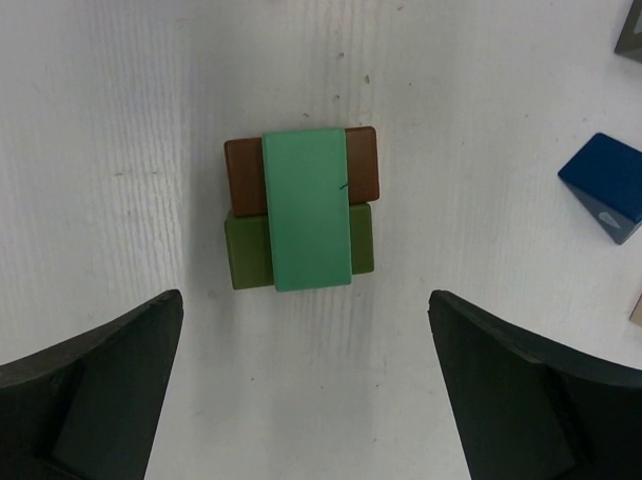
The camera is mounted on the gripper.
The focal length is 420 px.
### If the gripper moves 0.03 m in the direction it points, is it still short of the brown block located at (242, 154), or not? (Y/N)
Y.

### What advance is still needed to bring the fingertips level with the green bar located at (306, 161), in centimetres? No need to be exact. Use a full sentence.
The fingertips would come level with the green bar located at (306, 161) after a forward move of 3 cm.

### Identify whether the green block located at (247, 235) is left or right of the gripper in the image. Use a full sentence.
The green block located at (247, 235) is positioned to the gripper's left.

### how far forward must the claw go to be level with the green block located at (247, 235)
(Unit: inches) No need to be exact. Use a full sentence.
Only counting the approach direction, the green block located at (247, 235) is forward of the fingertip plane by 1 in.

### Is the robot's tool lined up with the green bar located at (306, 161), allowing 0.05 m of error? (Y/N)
Y.

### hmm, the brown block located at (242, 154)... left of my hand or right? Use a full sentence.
Compared with the jaws, the brown block located at (242, 154) is off to the left.

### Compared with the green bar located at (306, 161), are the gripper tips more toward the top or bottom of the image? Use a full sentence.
The gripper tips are closer to the bottom edge than the green bar located at (306, 161).

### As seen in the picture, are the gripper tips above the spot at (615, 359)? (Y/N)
Y.

